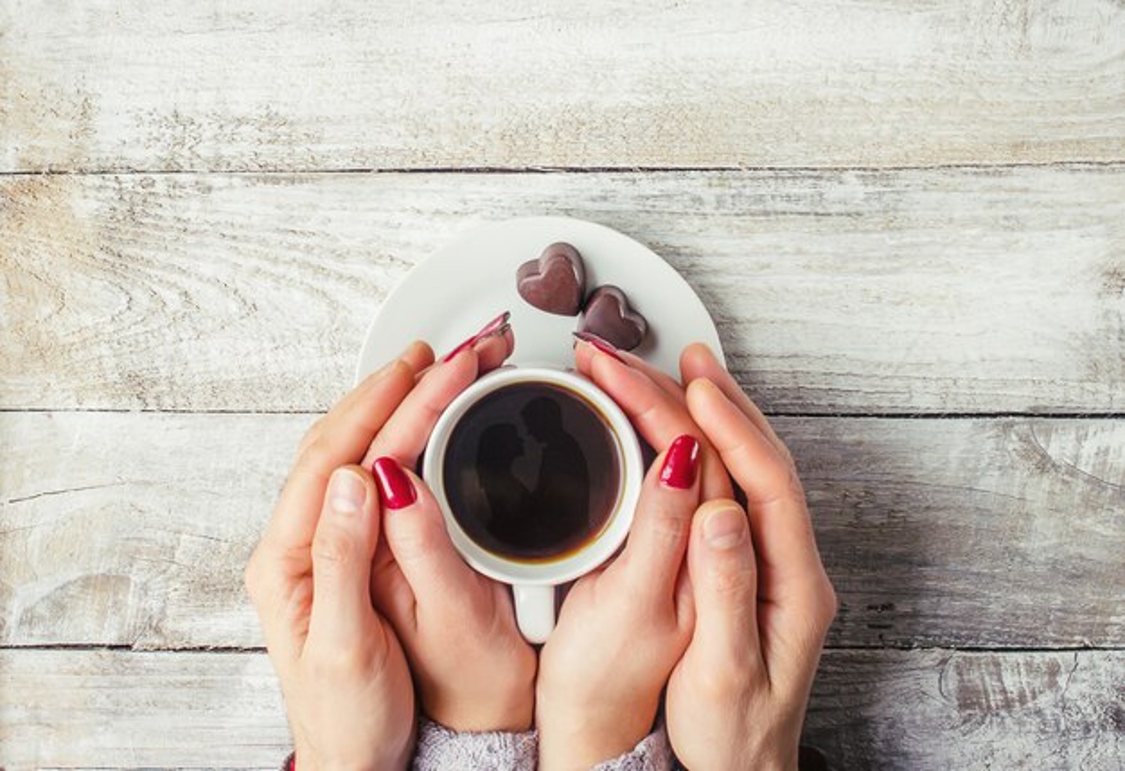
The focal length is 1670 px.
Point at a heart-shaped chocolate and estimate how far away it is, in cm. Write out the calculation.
Position in the image: (554, 281)
Edges: (538, 308), (574, 248)
Size in the image = √((574 - 538)² + (308 - 248)²) = 70 px
Physical size ≈ 2.7 cm
Depth = focal length · physical size / size in the image = 1670 · 2.7 / 70 = 64.4 cm
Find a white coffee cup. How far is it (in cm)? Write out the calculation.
Position in the image: (574, 561)
Edges: (538, 367), (545, 640)
Size in the image = √((545 - 538)² + (640 - 367)²) = 273 px
Physical size ≈ 10.2 cm
Depth = focal length · physical size / size in the image = 1670 · 10.2 / 273 = 62.4 cm
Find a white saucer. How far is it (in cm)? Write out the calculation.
Position in the image: (540, 333)
Edges: (378, 311), (694, 293)
Size in the image = √((694 - 378)² + (311 - 293)²) = 317 px
Physical size ≈ 12.8 cm
Depth = focal length · physical size / size in the image = 1670 · 12.8 / 317 = 67.4 cm
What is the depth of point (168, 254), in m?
0.74
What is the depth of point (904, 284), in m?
0.73
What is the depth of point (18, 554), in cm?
75.1
